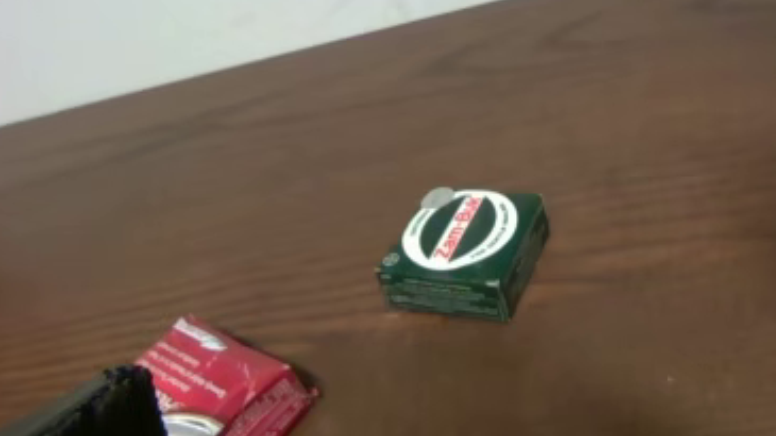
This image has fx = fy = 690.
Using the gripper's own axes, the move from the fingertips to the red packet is 90 mm to the left, 132 mm down and 128 mm forward.
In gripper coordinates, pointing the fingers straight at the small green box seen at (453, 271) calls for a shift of 7 mm to the left and 111 mm down.
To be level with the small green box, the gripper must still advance 183 mm.
